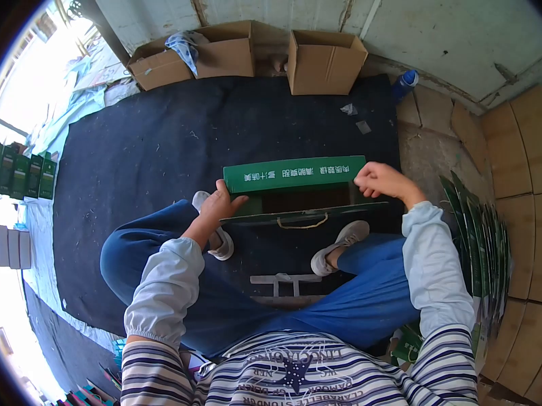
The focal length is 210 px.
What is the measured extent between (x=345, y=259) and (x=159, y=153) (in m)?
0.804

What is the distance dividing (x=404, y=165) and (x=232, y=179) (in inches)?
28.46

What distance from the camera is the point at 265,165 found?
1.581 feet

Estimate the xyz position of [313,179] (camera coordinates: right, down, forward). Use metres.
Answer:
(0.098, -0.056, 0.475)

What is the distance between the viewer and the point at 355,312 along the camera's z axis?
1.134ft

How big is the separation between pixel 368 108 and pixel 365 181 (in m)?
0.544

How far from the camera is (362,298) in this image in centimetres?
35.4

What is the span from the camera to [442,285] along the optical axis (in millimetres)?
222

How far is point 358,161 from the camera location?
0.476 m

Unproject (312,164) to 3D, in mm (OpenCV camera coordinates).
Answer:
(96, -90, 474)

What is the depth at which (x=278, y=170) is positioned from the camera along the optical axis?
47.9cm

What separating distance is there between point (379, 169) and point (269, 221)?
27.4 cm

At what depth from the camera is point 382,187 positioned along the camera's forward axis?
13.67 inches

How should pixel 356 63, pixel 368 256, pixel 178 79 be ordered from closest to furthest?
pixel 368 256, pixel 356 63, pixel 178 79

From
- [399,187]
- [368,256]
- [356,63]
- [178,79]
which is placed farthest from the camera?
[178,79]

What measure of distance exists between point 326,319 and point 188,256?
294mm

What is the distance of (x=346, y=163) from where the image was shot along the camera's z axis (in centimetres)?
47.2

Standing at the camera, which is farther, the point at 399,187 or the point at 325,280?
the point at 325,280

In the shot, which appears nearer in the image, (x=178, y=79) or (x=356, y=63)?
(x=356, y=63)

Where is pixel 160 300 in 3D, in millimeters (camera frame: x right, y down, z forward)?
(-156, 132, 237)

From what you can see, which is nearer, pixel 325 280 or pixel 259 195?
pixel 259 195

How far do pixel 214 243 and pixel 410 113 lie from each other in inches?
38.18

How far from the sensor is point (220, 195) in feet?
1.467
